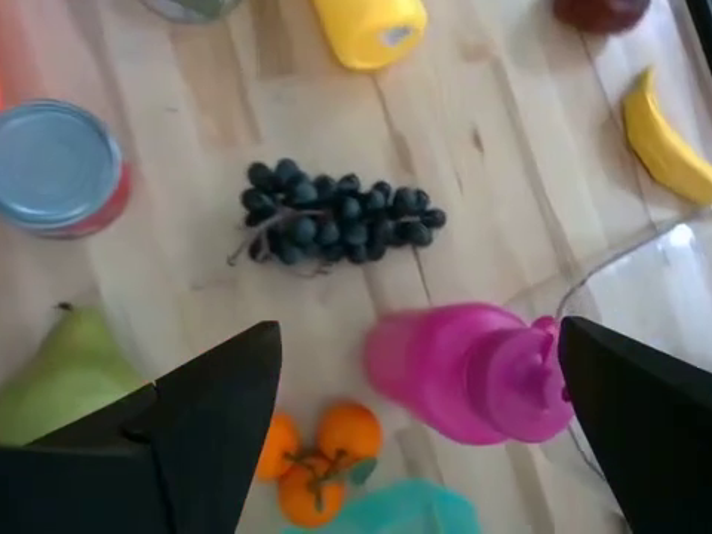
1. Which way and how far, horizontally and vertically, to line the fingers up with the pear, in cm? Use a full sentence.
The gripper is lined up with the pear once it moves 18.6 centimeters to the left and 9.7 centimeters down.
2. For a straight-on approach to the pink bottle, what lateral and vertical repositioning does the gripper need first, in cm? Use a full sentence.
Depth aside, aligning with the pink bottle needs a move of 2.3 centimeters to the right and 6.5 centimeters down.
3. Checking: how far is the pear from my camera right now, in cm? Use a full sentence.
The z-distance from the camera to the pear is 25.3 centimeters.
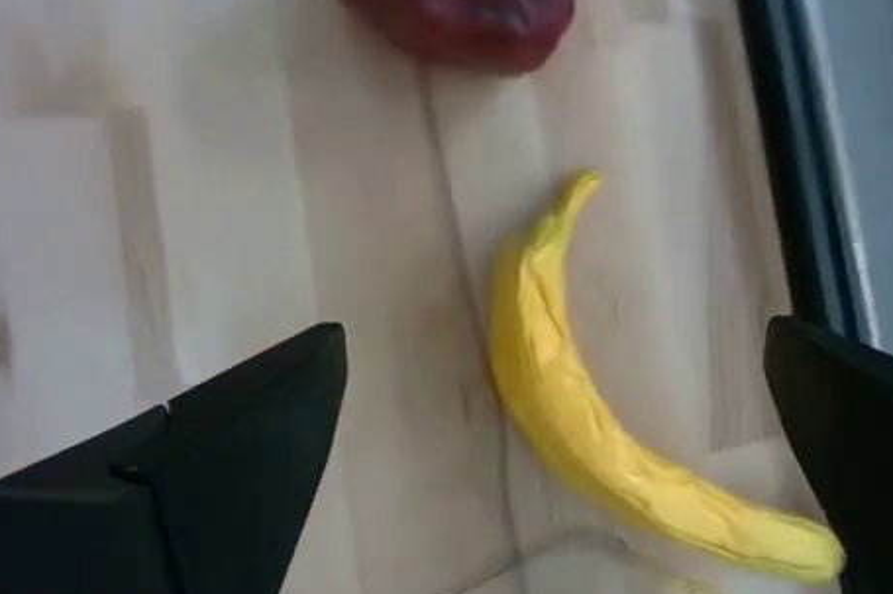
4. Which way and how far, horizontally and vertically, to line the fingers up with the yellow banana at pixel 589,424, in cm? Use a full sentence.
The gripper is lined up with the yellow banana at pixel 589,424 once it moves 1.3 centimeters to the right and 6.4 centimeters down.
5. Checking: how far is the yellow banana at pixel 589,424 from my camera right now, in cm? Use a full sentence.
The z-distance from the camera to the yellow banana at pixel 589,424 is 19.5 centimeters.
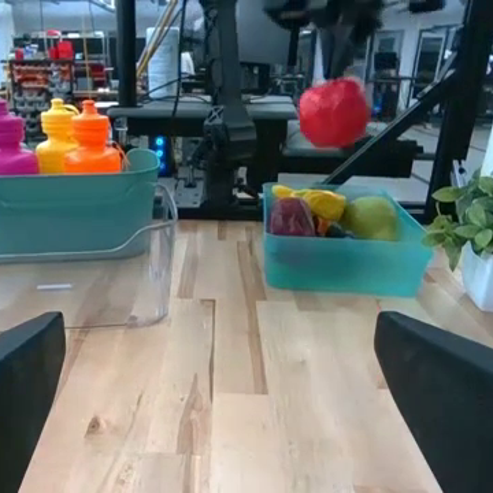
6. Which way and how far, horizontally and vertically, to line the fingers up with the red fruit, in cm? Use a full sentence.
The gripper is lined up with the red fruit once it moves 15.0 centimeters to the right and 3.2 centimeters up.
7. Checking: how far is the bin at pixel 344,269 from my camera right now, in cm? Use a full sentence.
The z-distance from the camera to the bin is 49.5 centimeters.
